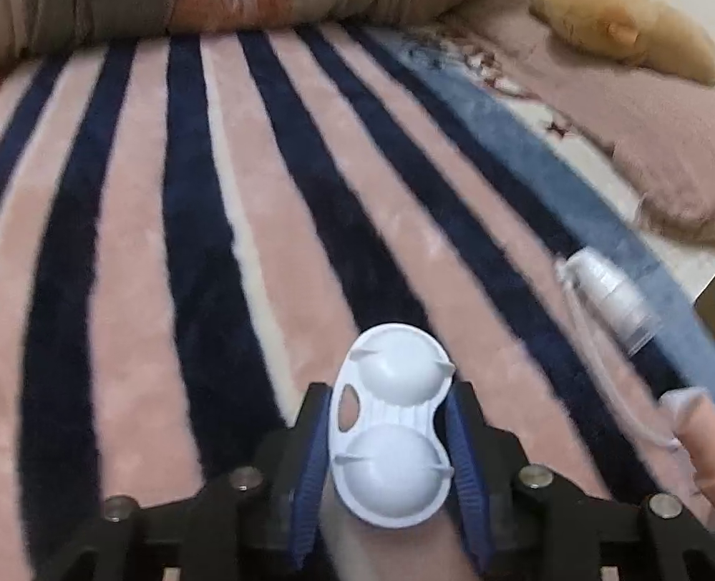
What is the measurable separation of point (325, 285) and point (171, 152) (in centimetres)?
13.9

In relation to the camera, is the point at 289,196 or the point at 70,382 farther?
the point at 289,196

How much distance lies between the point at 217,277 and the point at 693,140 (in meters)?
0.371

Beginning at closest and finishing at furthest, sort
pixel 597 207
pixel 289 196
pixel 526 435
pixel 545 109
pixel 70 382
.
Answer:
1. pixel 70 382
2. pixel 526 435
3. pixel 289 196
4. pixel 597 207
5. pixel 545 109

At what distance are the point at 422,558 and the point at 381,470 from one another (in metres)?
0.044

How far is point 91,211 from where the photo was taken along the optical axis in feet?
0.644

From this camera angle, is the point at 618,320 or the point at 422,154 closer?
the point at 618,320

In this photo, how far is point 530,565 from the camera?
0.217 ft

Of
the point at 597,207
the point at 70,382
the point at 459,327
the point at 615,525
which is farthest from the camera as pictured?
the point at 597,207

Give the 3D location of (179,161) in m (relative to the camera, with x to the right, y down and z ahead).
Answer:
(-0.106, -0.075, 0.236)

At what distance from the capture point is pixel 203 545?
65mm

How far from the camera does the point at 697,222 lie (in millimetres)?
257

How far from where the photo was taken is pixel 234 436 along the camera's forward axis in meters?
0.138

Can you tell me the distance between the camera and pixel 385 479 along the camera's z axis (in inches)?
4.18

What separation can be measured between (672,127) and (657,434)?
0.274 meters

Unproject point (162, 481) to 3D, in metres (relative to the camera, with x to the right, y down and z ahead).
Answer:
(-0.064, 0.061, 0.122)

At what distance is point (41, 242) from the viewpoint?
0.575 ft

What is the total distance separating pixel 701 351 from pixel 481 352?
15.8 cm

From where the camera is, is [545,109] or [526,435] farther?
[545,109]

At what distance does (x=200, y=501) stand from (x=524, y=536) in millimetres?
64

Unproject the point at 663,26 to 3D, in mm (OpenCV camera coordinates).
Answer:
(330, -292, 328)

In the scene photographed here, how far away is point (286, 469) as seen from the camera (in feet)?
0.298

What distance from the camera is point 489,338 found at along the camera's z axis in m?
0.188
